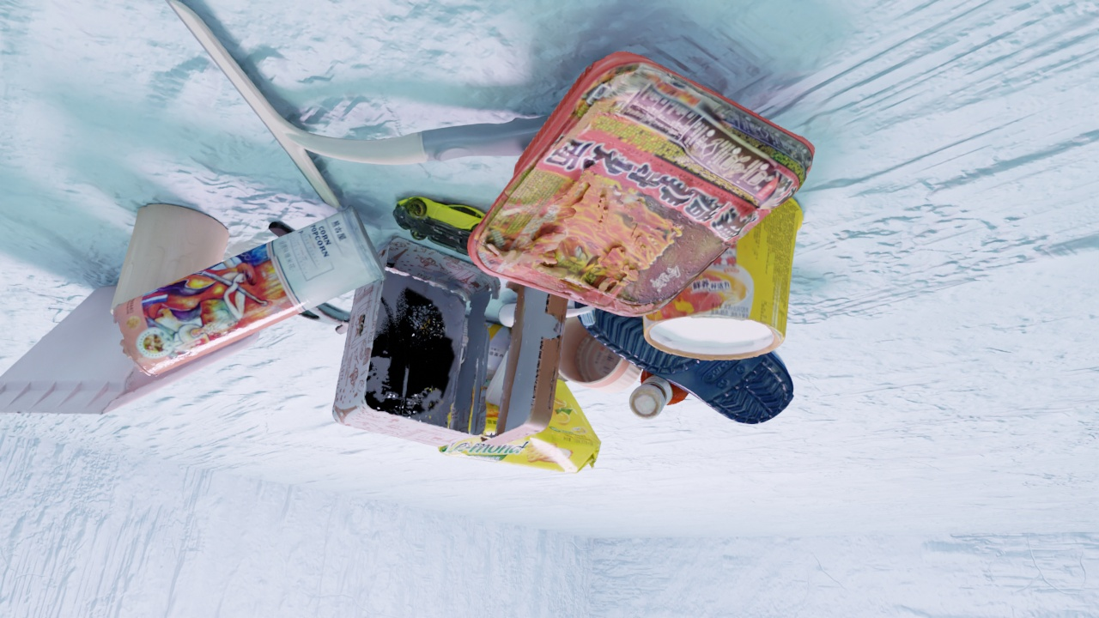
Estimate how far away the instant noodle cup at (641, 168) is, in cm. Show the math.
Edge pixels: (709, 89), (578, 302)
Actual size across the line of sight ≈ 16.3 cm
Size in pixels = √((709 − 578)² + (302 − 89)²) = 250 px
Focal length ≈ 790 px
Distance from the camera = focal length × actual size ÷ size in pixels = 790 × 16.3 ÷ 250 = 51.5 cm
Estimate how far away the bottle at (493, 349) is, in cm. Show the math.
Edge pixels: (426, 357), (494, 373)
Actual size across the line of sight ≈ 8.3 cm
Size in pixels = √((494 − 426)² + (373 − 357)²) = 70 px
Distance from the camera = focal length × actual size ÷ size in pixels = 790 × 8.3 ÷ 70 = 93.7 cm
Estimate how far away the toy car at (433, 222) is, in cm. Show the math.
Edge pixels: (395, 206), (472, 230)
Actual size across the line of sight ≈ 7.0 cm
Size in pixels = √((472 − 395)² + (230 − 206)²) = 81 px
Distance from the camera = focal length × actual size ÷ size in pixels = 790 × 7.0 ÷ 81 = 68.3 cm
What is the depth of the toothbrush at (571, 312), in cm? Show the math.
Edge pixels: (499, 322), (591, 307)
Actual size across the line of sight ≈ 9.2 cm
Size in pixels = √((591 − 499)² + (322 − 307)²) = 93 px
Distance from the camera = focal length × actual size ÷ size in pixels = 790 × 9.2 ÷ 93 = 78.2 cm
